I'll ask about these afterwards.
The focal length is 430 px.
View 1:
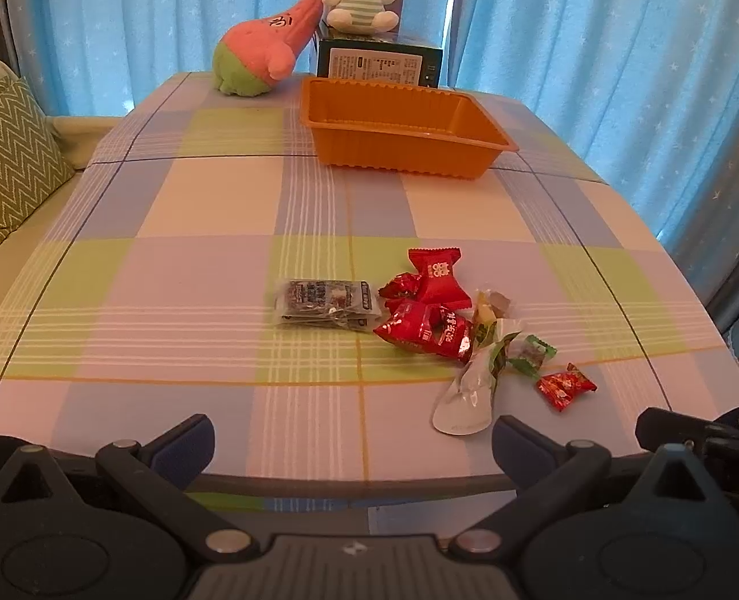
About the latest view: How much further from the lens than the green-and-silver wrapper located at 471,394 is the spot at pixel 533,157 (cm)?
35.5 centimetres.

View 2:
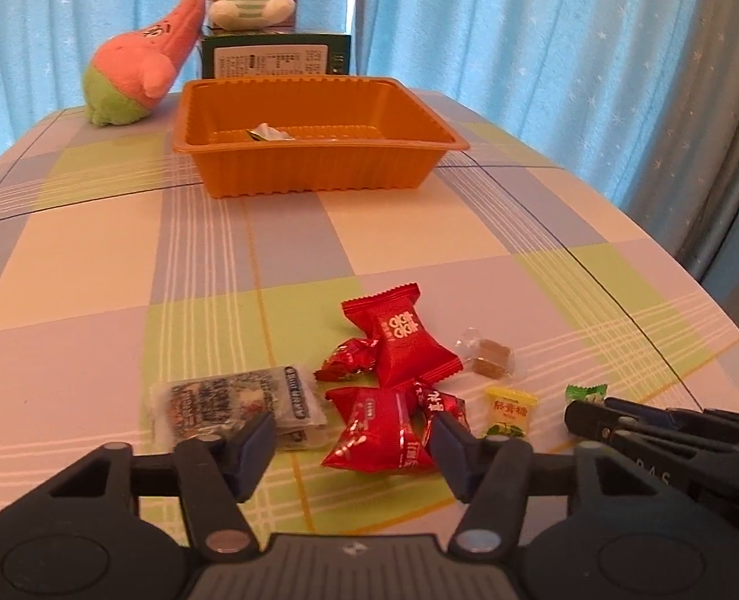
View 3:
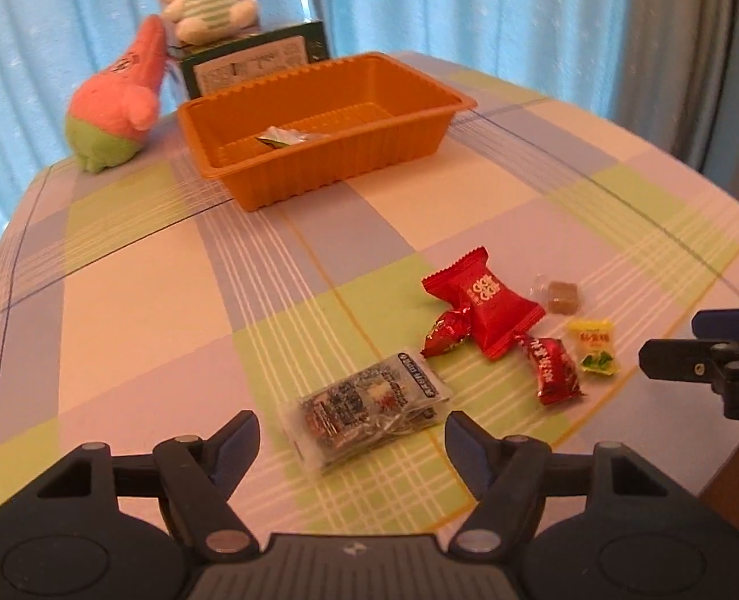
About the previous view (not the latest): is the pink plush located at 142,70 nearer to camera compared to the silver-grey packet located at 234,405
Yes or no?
No.

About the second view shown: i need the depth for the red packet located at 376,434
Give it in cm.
17.8 centimetres.

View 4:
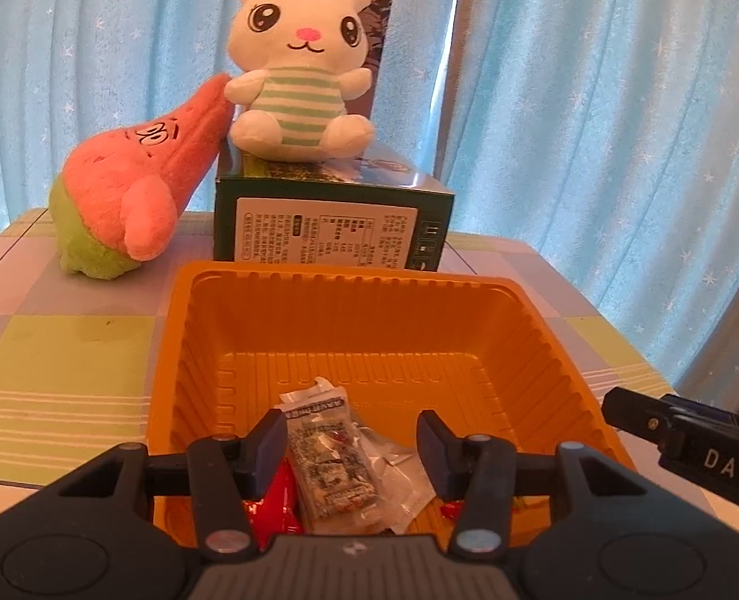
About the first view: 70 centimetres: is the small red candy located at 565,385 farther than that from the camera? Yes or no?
No.

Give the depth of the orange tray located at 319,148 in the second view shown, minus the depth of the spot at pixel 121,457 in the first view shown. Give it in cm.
27.4 centimetres.

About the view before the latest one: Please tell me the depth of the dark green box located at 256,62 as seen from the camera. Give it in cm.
49.2 centimetres.

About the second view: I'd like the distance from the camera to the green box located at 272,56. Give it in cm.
49.5 centimetres.

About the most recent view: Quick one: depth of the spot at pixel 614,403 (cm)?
18.3 centimetres.

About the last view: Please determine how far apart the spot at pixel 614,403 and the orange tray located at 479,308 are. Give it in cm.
17.7 centimetres.

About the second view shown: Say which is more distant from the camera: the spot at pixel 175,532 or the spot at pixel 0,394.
The spot at pixel 0,394.

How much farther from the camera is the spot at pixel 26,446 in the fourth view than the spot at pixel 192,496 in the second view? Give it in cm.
13.3 centimetres.

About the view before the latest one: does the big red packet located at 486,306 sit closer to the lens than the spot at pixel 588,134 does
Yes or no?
Yes.

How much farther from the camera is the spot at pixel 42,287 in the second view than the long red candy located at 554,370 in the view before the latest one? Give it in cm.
3.8 centimetres.

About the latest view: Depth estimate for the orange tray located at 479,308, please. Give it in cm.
35.2 centimetres.

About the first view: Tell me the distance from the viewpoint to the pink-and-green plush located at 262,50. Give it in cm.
62.9 centimetres.

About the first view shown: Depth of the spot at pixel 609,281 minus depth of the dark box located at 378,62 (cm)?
-18.0 centimetres.

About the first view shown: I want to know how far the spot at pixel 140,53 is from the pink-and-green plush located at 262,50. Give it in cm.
66.7 centimetres.

